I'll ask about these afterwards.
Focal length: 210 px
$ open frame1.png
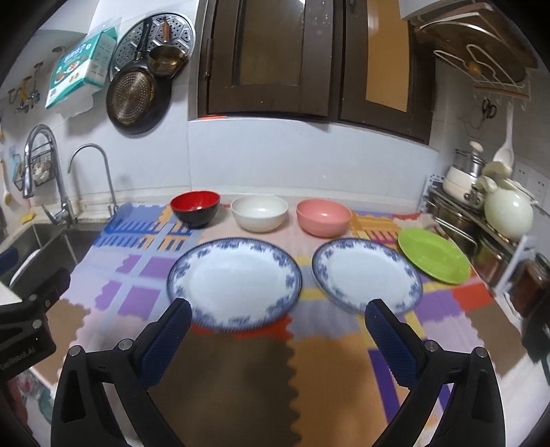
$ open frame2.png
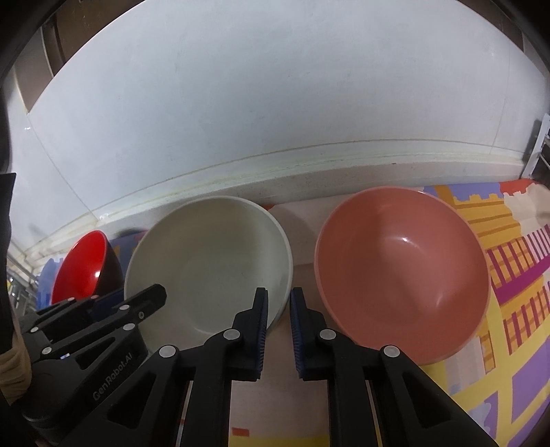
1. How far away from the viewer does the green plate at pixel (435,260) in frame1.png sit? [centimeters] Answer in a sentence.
It's 40.1 cm away.
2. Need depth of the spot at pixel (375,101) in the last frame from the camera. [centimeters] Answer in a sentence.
It's about 14.3 cm away.
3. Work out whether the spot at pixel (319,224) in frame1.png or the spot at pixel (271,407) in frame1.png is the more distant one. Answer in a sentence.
The spot at pixel (319,224) in frame1.png sits farther back.
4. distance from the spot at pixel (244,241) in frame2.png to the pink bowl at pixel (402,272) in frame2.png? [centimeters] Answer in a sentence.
It comes to 12.9 cm.
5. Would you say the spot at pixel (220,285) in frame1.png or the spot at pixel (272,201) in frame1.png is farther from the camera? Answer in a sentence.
It's the spot at pixel (272,201) in frame1.png.
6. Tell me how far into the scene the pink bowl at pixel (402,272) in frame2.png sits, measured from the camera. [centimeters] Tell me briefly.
Maybe 14.3 cm.
